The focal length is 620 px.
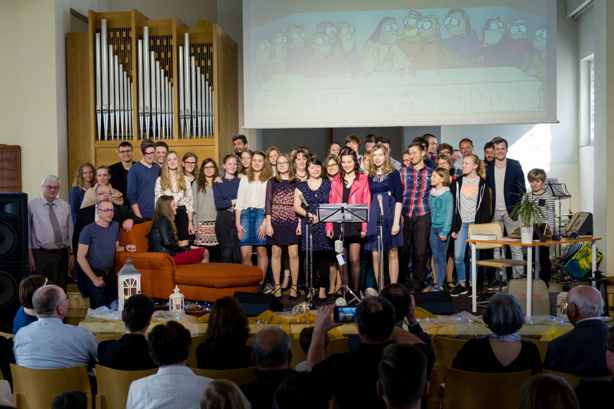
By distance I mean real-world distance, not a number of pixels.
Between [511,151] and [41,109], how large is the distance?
26.2ft

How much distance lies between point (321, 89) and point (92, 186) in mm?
3202

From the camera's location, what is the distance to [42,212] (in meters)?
5.68

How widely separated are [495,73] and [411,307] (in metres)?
5.62

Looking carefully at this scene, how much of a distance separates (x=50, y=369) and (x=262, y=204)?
3.78m

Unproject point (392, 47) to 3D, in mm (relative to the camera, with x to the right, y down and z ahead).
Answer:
(1109, -2049, 8070)

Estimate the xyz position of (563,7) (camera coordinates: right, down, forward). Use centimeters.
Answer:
(475, -364, 1146)

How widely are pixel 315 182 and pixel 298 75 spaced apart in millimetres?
2644

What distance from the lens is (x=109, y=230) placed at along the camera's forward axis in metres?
5.52

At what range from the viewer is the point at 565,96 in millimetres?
11461

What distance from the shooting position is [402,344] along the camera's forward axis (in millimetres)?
2088

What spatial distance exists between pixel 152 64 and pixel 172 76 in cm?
33

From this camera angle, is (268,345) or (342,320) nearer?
(268,345)

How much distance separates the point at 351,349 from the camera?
9.46 feet

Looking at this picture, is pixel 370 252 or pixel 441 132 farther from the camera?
pixel 441 132

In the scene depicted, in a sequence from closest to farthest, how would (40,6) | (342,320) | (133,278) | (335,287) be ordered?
1. (342,320)
2. (133,278)
3. (335,287)
4. (40,6)

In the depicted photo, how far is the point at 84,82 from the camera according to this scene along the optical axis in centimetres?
868

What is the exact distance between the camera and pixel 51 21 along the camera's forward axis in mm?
8281

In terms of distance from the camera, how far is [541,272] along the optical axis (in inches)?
265

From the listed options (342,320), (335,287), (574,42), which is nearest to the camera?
(342,320)

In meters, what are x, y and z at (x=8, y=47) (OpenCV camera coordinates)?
(-4.03, -2.12, 8.37)

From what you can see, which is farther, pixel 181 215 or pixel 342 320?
pixel 181 215

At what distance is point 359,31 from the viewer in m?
8.16
